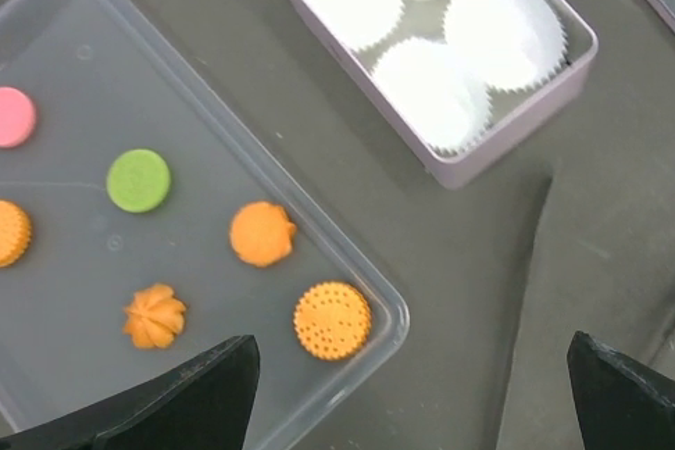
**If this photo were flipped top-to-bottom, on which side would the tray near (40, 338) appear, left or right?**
left

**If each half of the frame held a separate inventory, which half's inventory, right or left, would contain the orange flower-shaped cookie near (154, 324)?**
left

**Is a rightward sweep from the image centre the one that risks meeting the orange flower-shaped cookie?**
no

